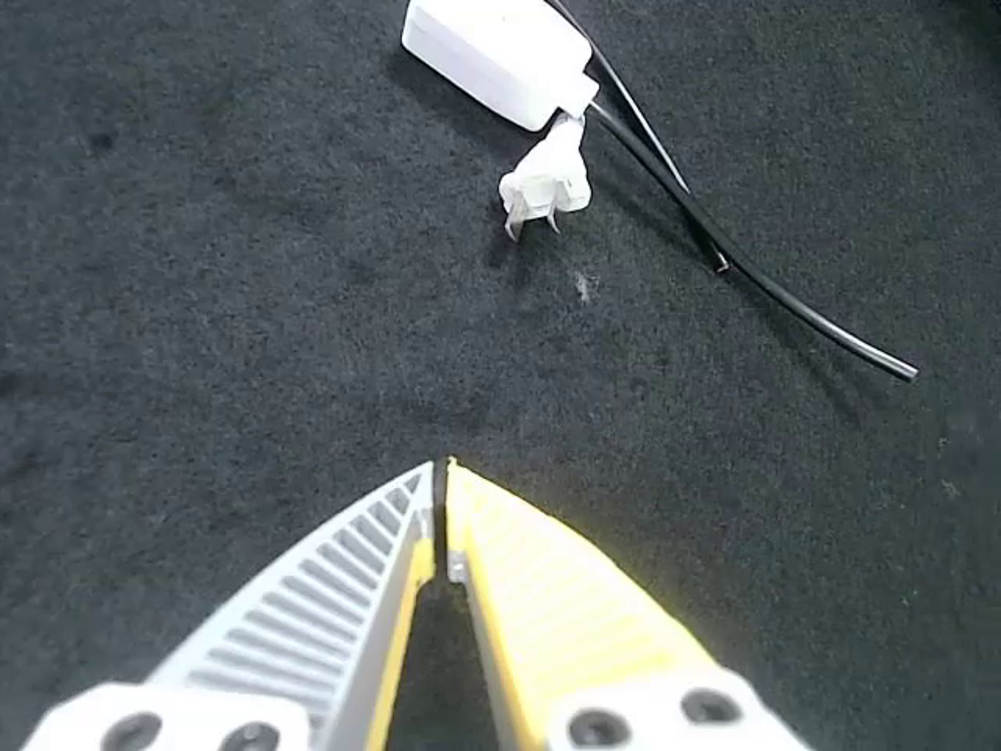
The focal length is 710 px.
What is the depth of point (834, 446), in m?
0.219
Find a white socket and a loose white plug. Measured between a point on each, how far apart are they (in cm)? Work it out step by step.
White socket: at (496, 61), depth ≈ 19.7 cm
Loose white plug: at (545, 186), depth ≈ 19.2 cm
Offset across the image ≈ 3.8 cm
Depth offset = 19.7 - 19.2 = 0.5 cm
Straight-line distance = √(offset across the image² + depth offset²) = √(3.8² + 0.5²) = 3.8 cm
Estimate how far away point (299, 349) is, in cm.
16.8
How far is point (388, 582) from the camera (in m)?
0.097
